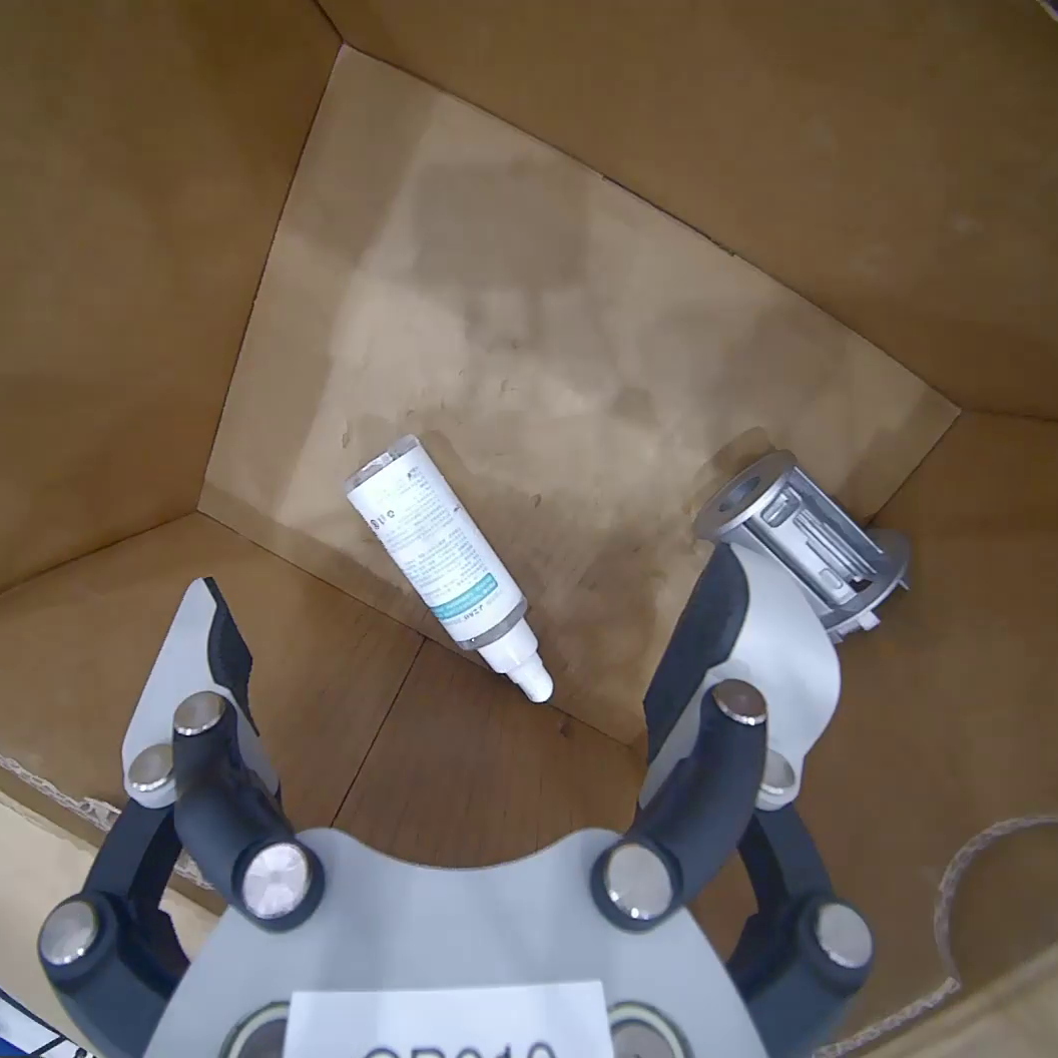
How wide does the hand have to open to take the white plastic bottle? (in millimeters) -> Maybe 38 mm.
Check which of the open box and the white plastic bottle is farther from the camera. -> The white plastic bottle sits farther back.
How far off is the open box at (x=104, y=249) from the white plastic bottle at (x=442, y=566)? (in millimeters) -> Close to 156 mm.
